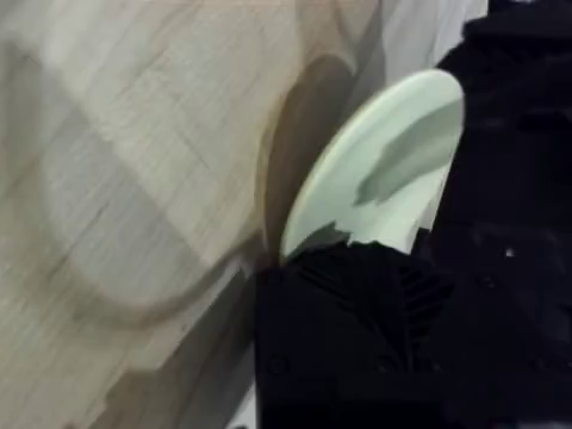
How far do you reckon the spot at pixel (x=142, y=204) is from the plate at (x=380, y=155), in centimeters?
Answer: Roughly 11.0 cm
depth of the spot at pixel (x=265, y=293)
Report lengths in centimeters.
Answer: Roughly 15.2 cm
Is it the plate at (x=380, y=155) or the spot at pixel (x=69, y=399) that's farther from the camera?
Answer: The plate at (x=380, y=155)
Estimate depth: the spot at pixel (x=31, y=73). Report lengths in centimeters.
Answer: Roughly 7.7 cm
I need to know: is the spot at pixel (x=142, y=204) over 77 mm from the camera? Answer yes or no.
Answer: Yes
